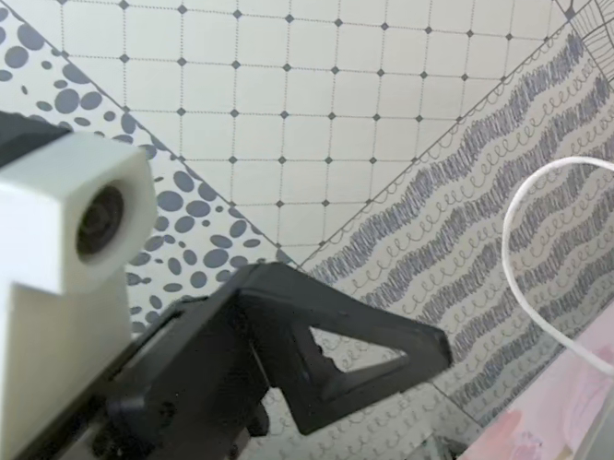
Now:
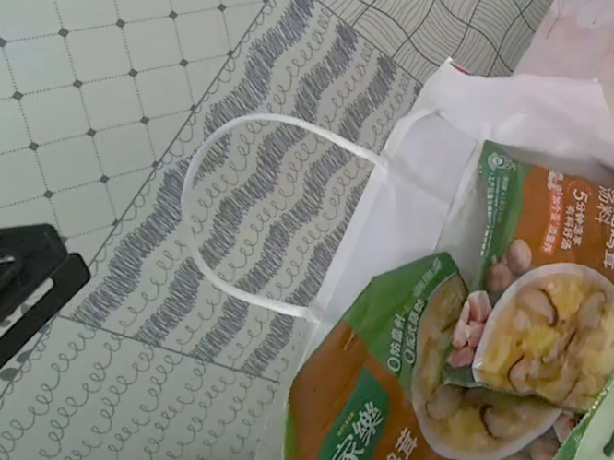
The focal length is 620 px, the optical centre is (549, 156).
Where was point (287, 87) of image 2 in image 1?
[538, 122]
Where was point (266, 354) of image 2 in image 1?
hidden
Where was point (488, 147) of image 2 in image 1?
out of view
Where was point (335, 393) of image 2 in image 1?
out of view
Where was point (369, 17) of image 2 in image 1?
out of view
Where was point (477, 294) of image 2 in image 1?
out of view
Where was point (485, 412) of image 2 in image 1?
out of view
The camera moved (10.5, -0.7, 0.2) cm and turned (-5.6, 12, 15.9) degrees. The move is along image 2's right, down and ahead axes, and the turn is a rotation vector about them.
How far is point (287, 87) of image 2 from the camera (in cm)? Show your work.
Match in image 1: (538, 122)
Lens distortion: small
Without the rotation = (538, 122) rotated by (5.6, -12, -15.9) degrees = (389, 82)
Parallax in x = 389 - 287 = 102 px
Pixels from centre = 389 - 549 = -160 px
Depth = (focal length * move right - pixels from centre * move ahead) / parallax = (620 * 10.5 - (-160) * 0.2) / 102 = (6510 - (-32)) / 102 = 6542 / 102 = 64.1 cm
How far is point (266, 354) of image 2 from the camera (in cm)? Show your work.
Match in image 1: hidden, so can't triangulate
Depth by eye: about 68.7 cm
